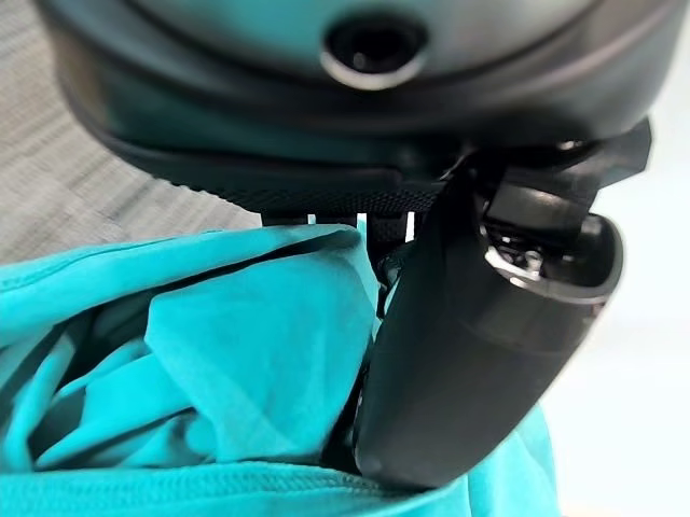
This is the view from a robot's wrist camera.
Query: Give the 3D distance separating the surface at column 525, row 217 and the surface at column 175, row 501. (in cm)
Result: 9.3 cm
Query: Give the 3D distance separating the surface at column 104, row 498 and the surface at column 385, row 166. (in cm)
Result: 9.6 cm
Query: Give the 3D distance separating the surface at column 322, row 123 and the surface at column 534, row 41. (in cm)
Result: 3.3 cm
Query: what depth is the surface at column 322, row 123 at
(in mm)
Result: 53 mm
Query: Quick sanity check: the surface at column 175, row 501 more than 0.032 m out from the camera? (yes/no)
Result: yes
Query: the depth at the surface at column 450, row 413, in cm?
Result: 6.8 cm
